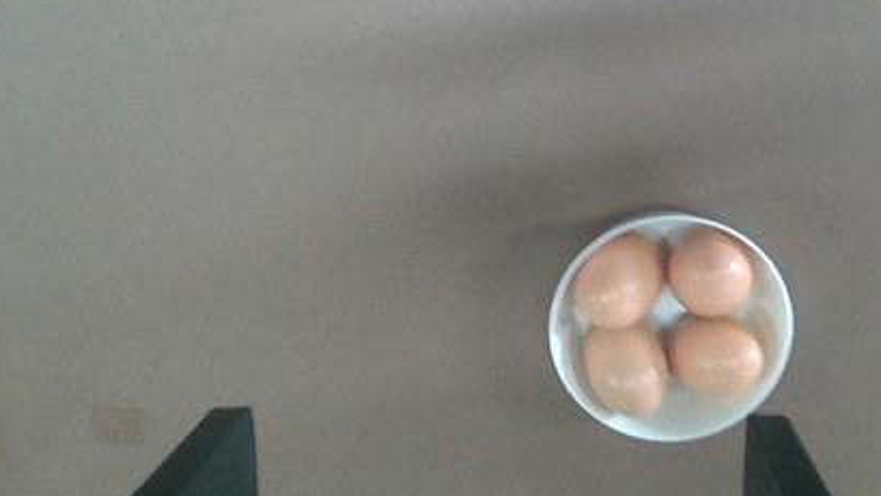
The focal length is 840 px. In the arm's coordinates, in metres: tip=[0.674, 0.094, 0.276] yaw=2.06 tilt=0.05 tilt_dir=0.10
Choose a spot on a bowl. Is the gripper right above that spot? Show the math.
Bowl: at (677, 423)
Spot straight below the gripper: (548, 155)
Gap right in the picture ≈ 0.065 m
Gap up in the picture ≈ -0.135 m
Picture right, in the arm's axes = (cos(yaw), sin(yaw)) = (cos(2.06), sin(2.06)) = (-0.470, 0.883)
Picture up, in the arm's axes = (-sin(yaw), cos(yaw)) = (-0.883, -0.470)
Move = gap right × picture right + gap up × picture up = 0.065 × (-0.470, 0.883) + (-0.135) × (-0.883, -0.470) = (0.089, 0.121) m
Target = tip + move = (0.674, 0.094) + (0.089, 0.121) = (0.763, 0.215) m
Length of the move = √(0.089² + 0.121²) = 0.150 m
Lined up (within 0.02 m)? 0.150 ≥ 0.02, so no
